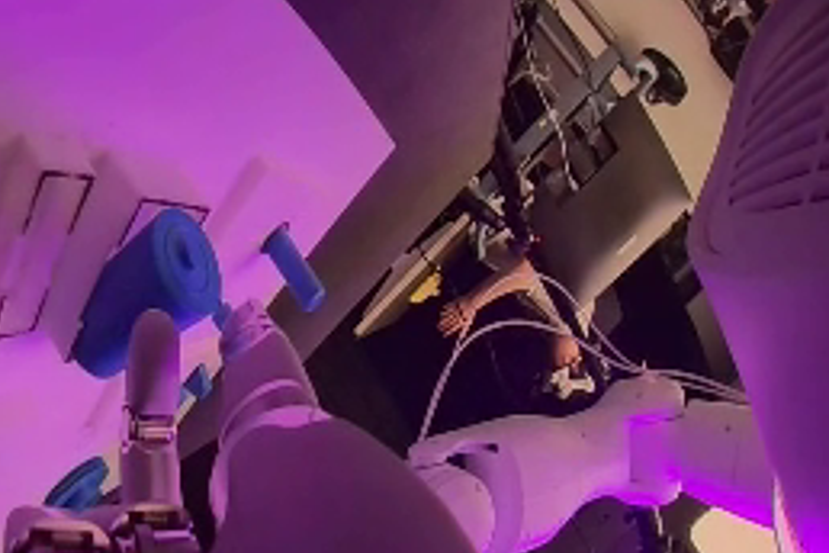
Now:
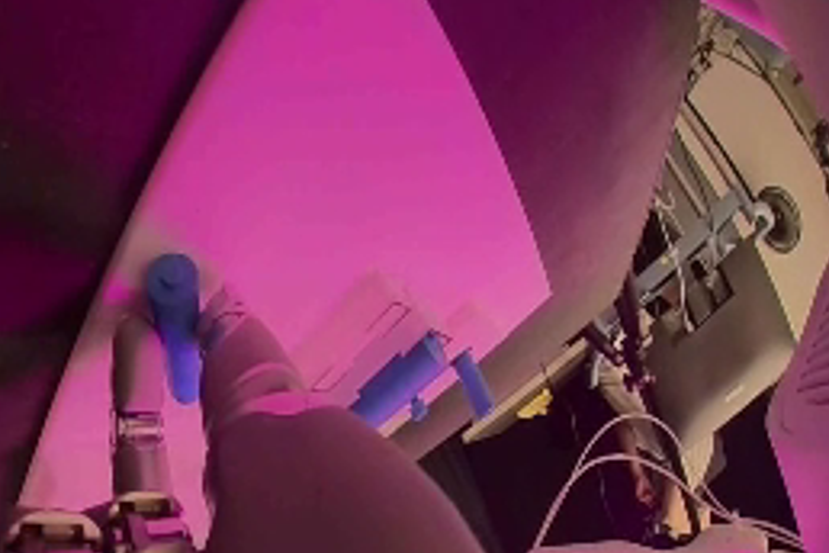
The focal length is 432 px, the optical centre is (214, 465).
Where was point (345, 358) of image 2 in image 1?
[19, 279]
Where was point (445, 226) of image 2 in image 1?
[123, 38]
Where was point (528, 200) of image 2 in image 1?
out of view
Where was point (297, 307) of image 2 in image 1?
out of view
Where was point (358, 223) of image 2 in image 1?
out of view
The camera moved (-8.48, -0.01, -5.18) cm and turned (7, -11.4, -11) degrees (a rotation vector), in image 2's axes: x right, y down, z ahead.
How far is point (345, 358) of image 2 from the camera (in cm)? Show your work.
In image 1: (19, 279)
Lens distortion: too large to triangulate
Depth by eye ~ 18.6 cm
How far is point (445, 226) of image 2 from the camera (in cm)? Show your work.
In image 1: (123, 38)
Lens distortion: too large to triangulate
Depth by eye ~ 15.7 cm
